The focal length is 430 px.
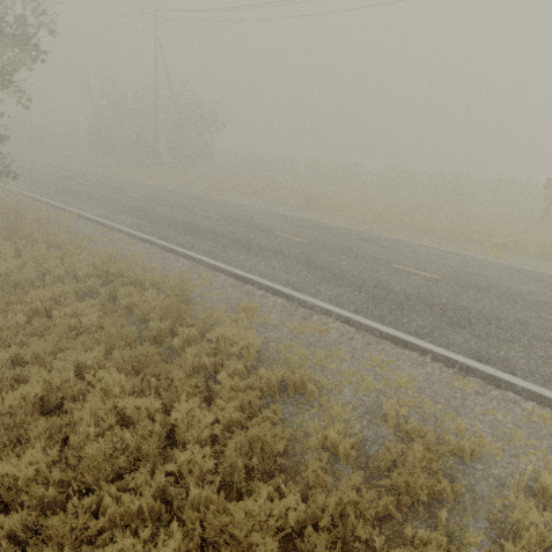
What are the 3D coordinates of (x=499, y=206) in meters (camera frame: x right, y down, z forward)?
(12.85, -3.98, 23.92)

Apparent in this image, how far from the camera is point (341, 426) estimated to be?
19.9 feet

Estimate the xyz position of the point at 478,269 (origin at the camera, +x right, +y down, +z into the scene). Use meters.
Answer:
(6.04, -0.18, 12.45)

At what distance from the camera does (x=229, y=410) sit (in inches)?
238

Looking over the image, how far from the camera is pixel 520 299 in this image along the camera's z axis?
10.1m

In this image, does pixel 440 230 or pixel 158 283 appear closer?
pixel 158 283

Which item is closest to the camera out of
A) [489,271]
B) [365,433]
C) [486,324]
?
[365,433]

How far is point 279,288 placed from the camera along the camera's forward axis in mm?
10885

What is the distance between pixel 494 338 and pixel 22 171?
31944mm

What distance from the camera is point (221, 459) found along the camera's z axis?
510 cm

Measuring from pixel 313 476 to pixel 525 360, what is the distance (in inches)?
191

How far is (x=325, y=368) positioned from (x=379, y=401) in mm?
1223

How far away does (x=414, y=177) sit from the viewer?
28998 millimetres

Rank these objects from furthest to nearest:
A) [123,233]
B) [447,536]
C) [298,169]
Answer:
[298,169]
[123,233]
[447,536]

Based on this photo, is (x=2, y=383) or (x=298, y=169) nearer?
(x=2, y=383)

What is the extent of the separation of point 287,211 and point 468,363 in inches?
595

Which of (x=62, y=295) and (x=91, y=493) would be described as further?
(x=62, y=295)

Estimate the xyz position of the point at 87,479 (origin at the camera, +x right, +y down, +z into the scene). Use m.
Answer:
(-2.16, 2.36, 5.14)

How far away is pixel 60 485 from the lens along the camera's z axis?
16.8 ft

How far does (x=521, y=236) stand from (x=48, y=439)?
17.5 metres
